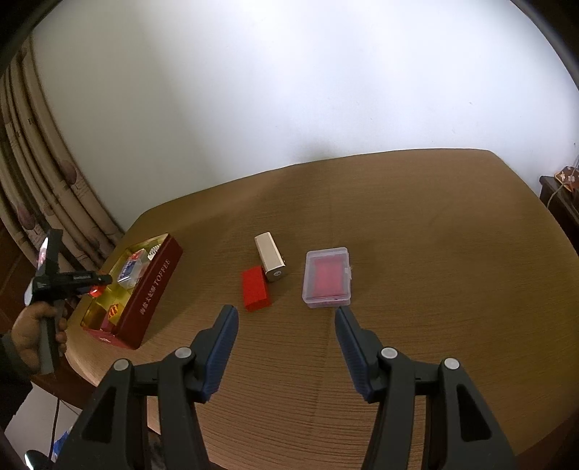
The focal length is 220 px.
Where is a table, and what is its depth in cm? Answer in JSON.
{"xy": [416, 217], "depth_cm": 28.7}
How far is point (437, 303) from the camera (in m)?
0.189
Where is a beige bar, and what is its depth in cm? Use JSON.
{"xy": [271, 257], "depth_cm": 29.5}
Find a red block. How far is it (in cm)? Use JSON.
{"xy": [256, 288], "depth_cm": 26.9}
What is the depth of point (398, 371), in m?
0.064
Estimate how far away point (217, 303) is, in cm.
29.1
